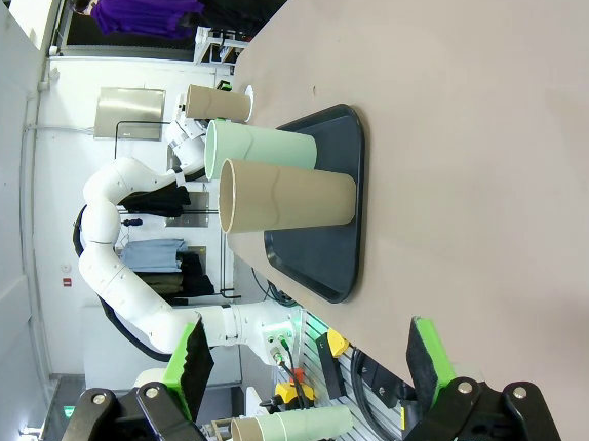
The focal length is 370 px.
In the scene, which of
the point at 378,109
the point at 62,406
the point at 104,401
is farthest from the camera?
the point at 62,406

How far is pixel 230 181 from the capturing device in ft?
1.481

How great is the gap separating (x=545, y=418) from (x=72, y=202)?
14.709ft

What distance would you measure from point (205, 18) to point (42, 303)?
3653 mm

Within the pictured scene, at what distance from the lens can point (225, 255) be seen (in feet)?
14.507

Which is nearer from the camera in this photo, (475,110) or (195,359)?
(195,359)

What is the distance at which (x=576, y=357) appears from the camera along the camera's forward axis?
0.190m

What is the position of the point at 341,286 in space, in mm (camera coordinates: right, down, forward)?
(62, 88, 487)

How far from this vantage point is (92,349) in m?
3.806

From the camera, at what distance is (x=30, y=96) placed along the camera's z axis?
3.265m

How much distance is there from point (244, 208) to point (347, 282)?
17.4cm

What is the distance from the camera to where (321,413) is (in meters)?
0.706

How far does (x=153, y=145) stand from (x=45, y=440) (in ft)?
11.324

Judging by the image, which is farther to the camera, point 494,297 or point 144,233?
point 144,233

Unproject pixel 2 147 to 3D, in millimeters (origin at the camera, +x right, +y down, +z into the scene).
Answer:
(-2790, -717, 2734)

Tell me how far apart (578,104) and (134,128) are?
14.049ft

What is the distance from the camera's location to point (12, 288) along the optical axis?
2956mm

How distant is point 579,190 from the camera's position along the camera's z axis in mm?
198

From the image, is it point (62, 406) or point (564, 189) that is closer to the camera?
point (564, 189)

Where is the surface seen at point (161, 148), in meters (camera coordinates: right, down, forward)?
(-1.501, -0.820, 3.981)

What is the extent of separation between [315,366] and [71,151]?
3987 millimetres

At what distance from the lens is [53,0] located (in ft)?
10.202

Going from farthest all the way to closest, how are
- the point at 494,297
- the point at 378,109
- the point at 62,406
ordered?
the point at 62,406, the point at 378,109, the point at 494,297
